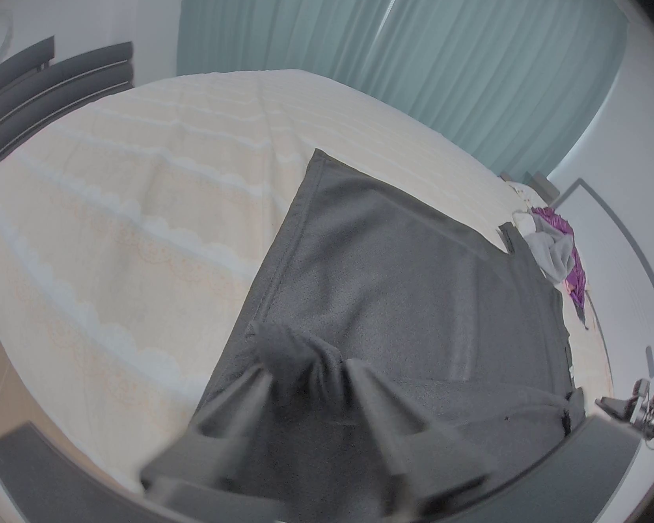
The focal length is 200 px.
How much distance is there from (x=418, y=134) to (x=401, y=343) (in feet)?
2.47

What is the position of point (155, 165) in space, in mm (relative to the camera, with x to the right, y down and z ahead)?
(-163, -94, 147)

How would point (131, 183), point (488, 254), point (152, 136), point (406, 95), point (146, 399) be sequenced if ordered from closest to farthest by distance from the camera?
1. point (146, 399)
2. point (131, 183)
3. point (152, 136)
4. point (488, 254)
5. point (406, 95)

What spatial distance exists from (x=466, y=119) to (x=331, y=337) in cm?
176.2

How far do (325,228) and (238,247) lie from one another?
6.9 centimetres

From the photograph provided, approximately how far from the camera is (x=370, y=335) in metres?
0.13

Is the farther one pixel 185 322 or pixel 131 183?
pixel 131 183

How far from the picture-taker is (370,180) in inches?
9.22

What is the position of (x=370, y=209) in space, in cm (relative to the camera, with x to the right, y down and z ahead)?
(4.4, -5.3, 20.3)

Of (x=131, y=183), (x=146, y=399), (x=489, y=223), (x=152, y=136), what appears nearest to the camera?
(x=146, y=399)

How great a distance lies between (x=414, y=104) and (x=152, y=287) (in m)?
1.68

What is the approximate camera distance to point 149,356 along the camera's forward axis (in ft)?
0.26

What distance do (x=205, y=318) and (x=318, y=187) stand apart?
0.491 ft

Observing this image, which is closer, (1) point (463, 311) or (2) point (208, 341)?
(2) point (208, 341)

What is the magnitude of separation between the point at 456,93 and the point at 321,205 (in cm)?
164.1

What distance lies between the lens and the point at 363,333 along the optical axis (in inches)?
4.94

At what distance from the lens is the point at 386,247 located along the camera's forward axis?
180 millimetres

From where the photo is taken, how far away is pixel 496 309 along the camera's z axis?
197 millimetres

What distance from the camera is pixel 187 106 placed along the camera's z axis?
0.796 feet

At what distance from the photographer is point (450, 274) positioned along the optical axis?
0.19 meters

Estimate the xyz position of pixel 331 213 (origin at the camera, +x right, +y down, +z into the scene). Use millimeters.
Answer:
(4, -42, 176)

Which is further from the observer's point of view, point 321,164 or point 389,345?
point 321,164

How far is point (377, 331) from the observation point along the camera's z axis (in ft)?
0.43
